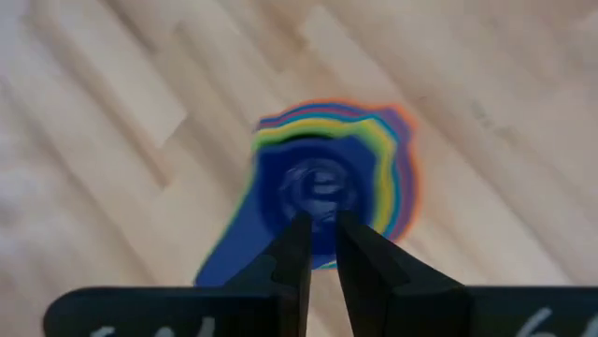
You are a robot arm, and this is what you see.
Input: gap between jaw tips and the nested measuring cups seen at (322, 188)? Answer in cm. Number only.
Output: 2.6
